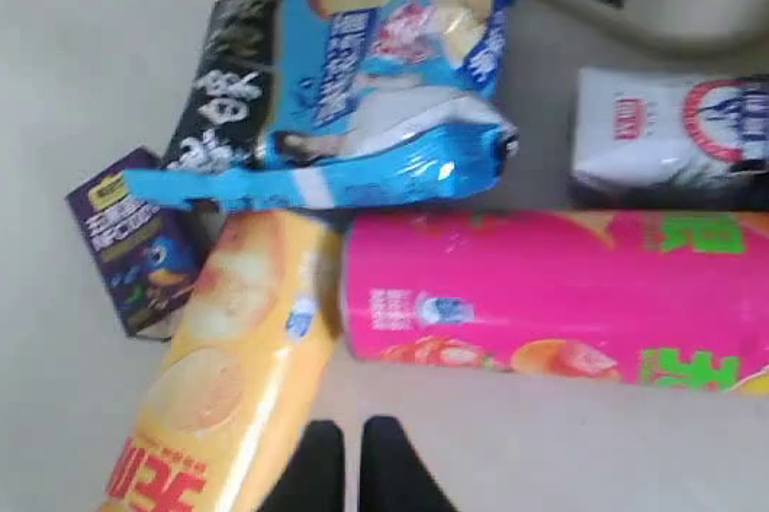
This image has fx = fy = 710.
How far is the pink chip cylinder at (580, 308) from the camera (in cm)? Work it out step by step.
Actual size ~ 6.4 cm
Edge pixels: (580, 377), (582, 213)
Size in pixels = sqrt((582 - 580)**2 + (377 - 213)**2) = 164 px
Depth = focal length * actual size / size in pixels = 710 * 6.4 / 164 = 27.7 cm
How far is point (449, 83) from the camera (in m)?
0.287
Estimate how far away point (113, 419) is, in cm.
37.3
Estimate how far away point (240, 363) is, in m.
0.295
